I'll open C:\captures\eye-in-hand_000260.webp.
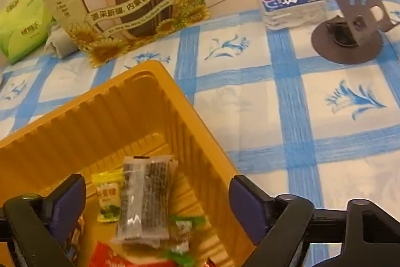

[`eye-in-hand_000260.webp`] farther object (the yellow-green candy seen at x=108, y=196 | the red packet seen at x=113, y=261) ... the yellow-green candy
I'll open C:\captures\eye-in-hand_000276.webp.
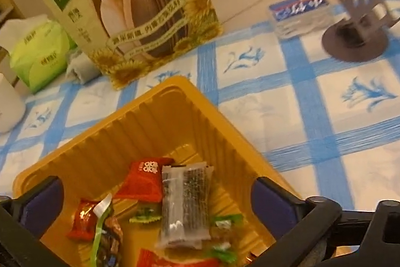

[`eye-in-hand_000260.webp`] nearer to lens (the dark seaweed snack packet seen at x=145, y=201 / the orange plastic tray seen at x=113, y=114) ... the dark seaweed snack packet
